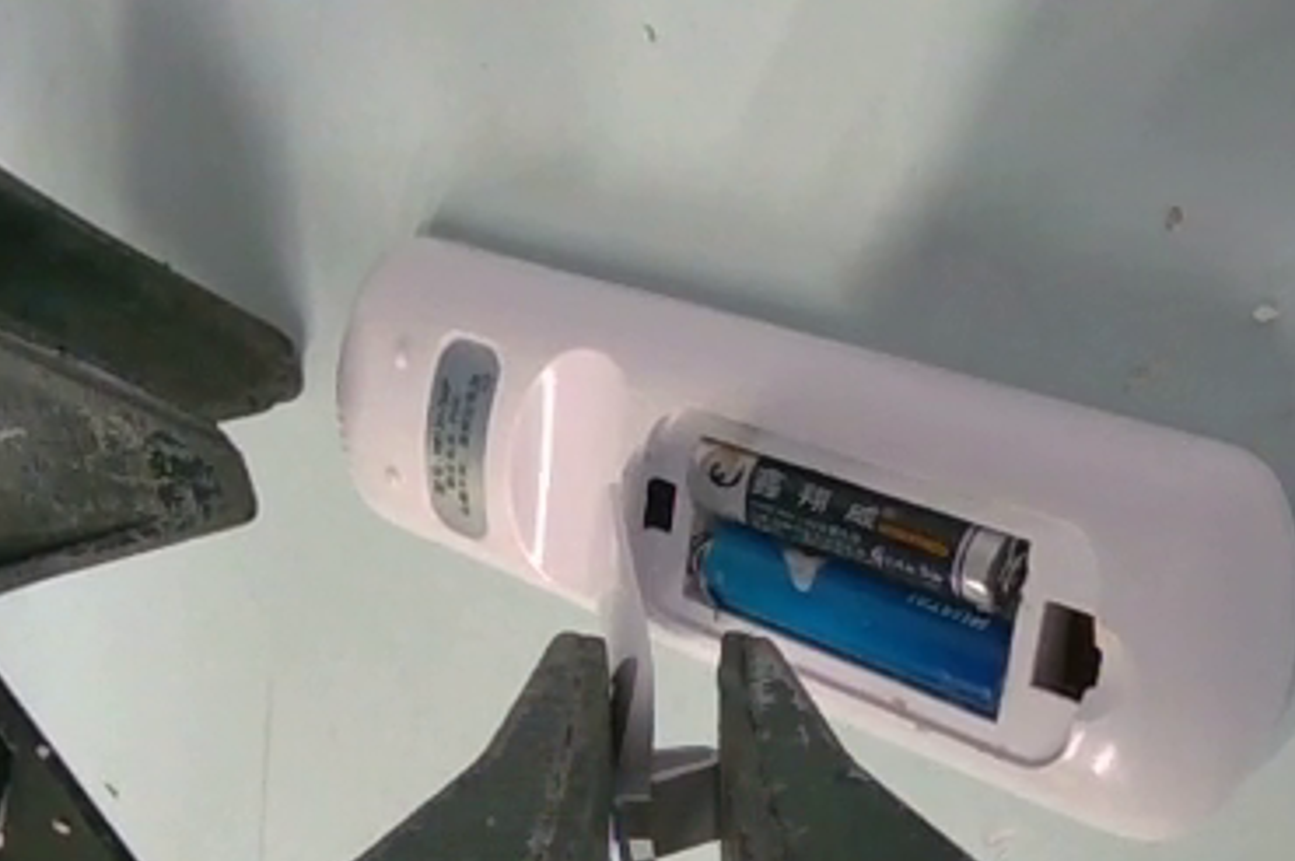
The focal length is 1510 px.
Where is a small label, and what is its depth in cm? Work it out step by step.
Pixel: (463, 390)
Opposite edges: (452, 529), (466, 340)
Size in the image = sqrt((466 - 452)**2 + (529 - 340)**2) = 190 px
True size ~ 2.7 cm
Depth = focal length * true size / size in the image = 1510 * 2.7 / 190 = 21.5 cm
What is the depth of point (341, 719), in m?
0.274
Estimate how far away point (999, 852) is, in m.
0.191
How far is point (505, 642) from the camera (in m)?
0.243
